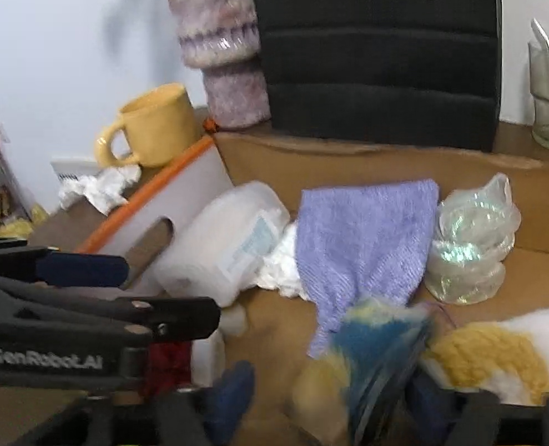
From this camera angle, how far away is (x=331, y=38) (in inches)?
15.57

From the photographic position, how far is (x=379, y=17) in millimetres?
354

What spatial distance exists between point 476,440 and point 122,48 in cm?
85.8

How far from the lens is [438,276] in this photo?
222 mm

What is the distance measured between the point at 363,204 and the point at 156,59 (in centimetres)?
59.8

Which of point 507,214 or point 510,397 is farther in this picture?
point 507,214

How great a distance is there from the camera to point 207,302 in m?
0.169

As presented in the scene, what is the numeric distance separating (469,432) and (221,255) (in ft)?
0.687

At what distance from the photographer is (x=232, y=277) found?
0.257 meters

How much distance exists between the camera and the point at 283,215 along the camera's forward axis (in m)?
0.296

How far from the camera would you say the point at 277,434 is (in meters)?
0.197

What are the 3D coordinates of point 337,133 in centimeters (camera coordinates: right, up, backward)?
(6.8, 10.1, -45.5)

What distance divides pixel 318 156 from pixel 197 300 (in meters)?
0.177

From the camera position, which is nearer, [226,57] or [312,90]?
[312,90]

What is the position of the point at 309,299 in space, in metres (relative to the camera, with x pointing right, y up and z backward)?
(0.022, -0.048, -0.257)

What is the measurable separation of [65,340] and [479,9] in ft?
1.224

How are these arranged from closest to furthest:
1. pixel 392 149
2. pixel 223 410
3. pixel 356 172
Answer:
pixel 223 410 → pixel 392 149 → pixel 356 172

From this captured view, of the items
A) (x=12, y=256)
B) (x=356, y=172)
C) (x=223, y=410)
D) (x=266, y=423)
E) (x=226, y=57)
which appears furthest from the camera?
(x=226, y=57)

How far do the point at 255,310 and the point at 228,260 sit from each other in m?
0.039

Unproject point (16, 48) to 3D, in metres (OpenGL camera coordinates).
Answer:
(-0.761, 0.525, -0.954)

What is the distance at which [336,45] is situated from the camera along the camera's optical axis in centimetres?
39.8

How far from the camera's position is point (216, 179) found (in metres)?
0.356
